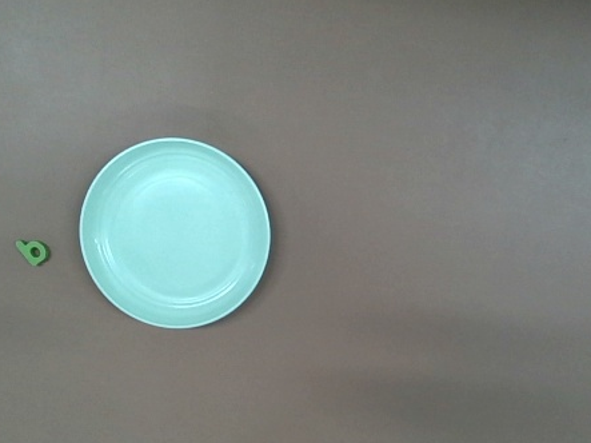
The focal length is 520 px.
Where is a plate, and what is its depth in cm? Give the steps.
Position in the image: (175, 234)
Endpoints: (80, 232), (270, 232)
Apparent size = 270 - 80 = 190 px
Physical size ~ 19.8 cm
Distance from the camera = focal length * physical size / apparent size = 520 * 19.8 / 190 = 54.2 cm
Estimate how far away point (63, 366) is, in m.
0.593
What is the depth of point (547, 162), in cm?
54.8
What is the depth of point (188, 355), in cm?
59.0
